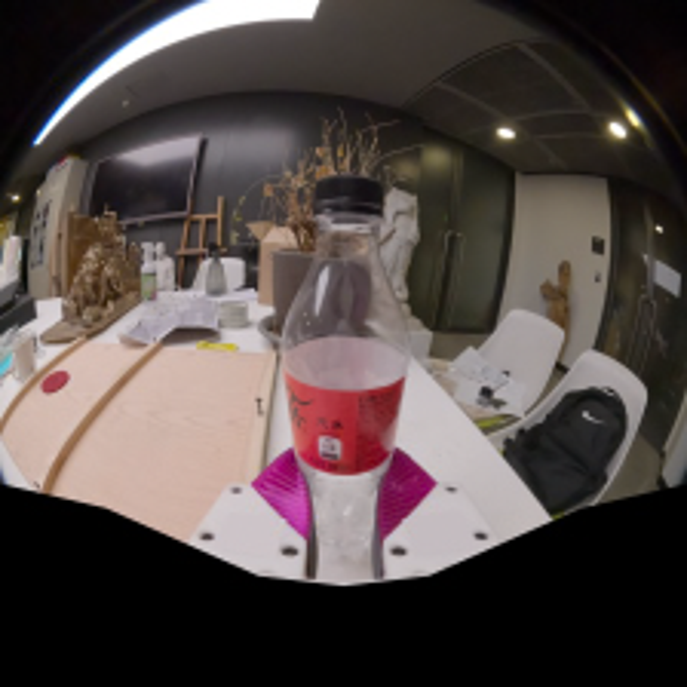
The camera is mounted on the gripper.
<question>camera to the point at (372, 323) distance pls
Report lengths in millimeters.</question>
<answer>86 mm.</answer>
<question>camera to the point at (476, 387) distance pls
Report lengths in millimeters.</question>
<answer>1031 mm.</answer>
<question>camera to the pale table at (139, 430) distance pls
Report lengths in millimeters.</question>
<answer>249 mm.</answer>
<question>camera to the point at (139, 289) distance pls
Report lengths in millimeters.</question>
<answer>791 mm.</answer>
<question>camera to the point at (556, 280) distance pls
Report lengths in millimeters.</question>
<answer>2494 mm.</answer>
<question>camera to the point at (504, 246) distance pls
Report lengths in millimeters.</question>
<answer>3214 mm.</answer>
